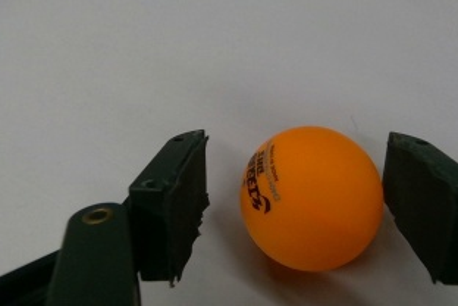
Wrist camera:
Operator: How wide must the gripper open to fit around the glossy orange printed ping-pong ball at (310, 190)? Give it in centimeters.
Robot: Close to 3.8 centimeters.
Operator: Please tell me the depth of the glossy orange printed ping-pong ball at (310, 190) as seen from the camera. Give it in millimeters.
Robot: Its depth is about 78 millimeters.
